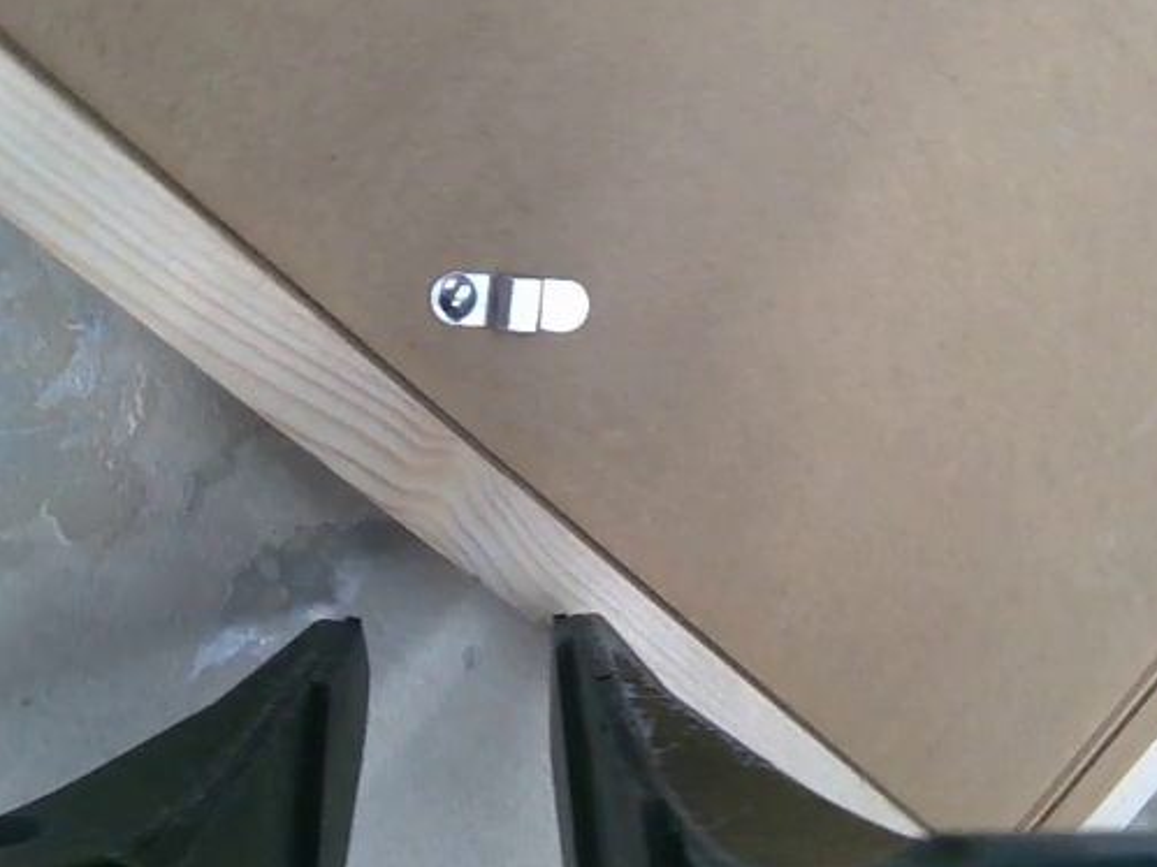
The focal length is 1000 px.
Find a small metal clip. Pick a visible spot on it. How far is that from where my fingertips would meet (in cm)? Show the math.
Where the fingertips would meet: at (461, 640), depth ~ 14.8 cm
Small metal clip: at (522, 304), depth ~ 14.5 cm
Forward = object depth - fingertip depth = 14.5 - 14.8 = -0.3 cm
Right of the fingertips ~ 0.9 cm
Down from the fingertips ~ -4.9 cm
Distance = sqrt(forward**2 + right**2 + down**2) = sqrt((-0.3)**2 + 0.9**2 + (-4.9)**2) = 5.0 cm
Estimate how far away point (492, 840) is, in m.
0.187
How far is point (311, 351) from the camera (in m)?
0.126
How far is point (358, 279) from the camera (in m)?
0.135
